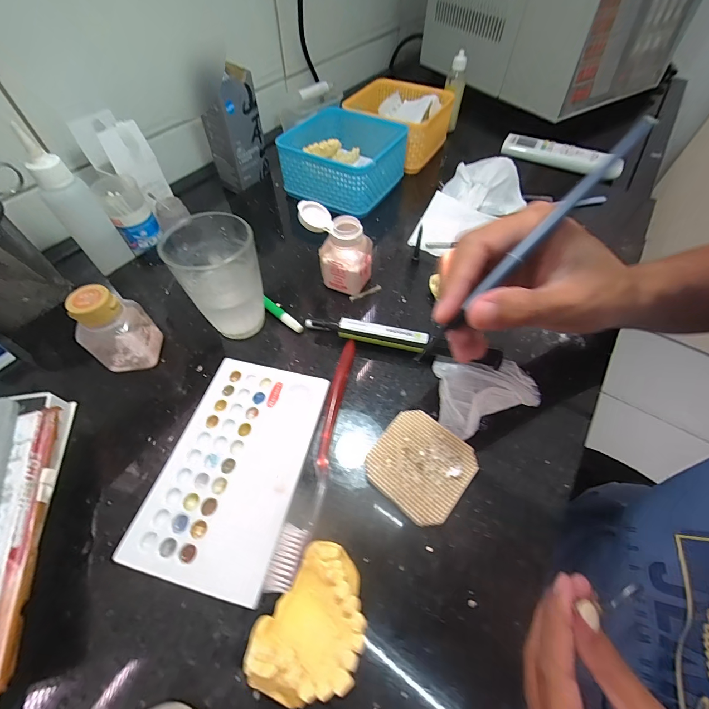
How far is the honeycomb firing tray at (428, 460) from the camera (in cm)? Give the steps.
Edge pixels: (379, 437), (460, 498)
True size ~ 7.4 cm
Apparent size = sqrt((460 - 379)**2 + (498 - 437)**2) = 101 px
Focal length ~ 330 px
Depth = focal length * true size / apparent size = 330 * 7.4 / 101 = 24.2 cm
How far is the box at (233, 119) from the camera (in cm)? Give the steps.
Edge pixels: (225, 62), (249, 188)
True size ~ 16.9 cm
Apparent size = sqrt((249 - 225)**2 + (188 - 62)**2) = 128 px
Depth = focal length * true size / apparent size = 330 * 16.9 / 128 = 43.6 cm
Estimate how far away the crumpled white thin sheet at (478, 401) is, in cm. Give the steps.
Edge pixels: (439, 398), (540, 398)
True size ~ 8.4 cm
Apparent size = 540 - 439 = 101 px
Depth = focal length * true size / apparent size = 330 * 8.4 / 101 = 27.4 cm
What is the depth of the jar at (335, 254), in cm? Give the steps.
Edge pixels: (315, 201), (353, 296)
True size ~ 10.1 cm
Apparent size = sqrt((353 - 315)**2 + (296 - 201)**2) = 102 px
Depth = focal length * true size / apparent size = 330 * 10.1 / 102 = 32.7 cm
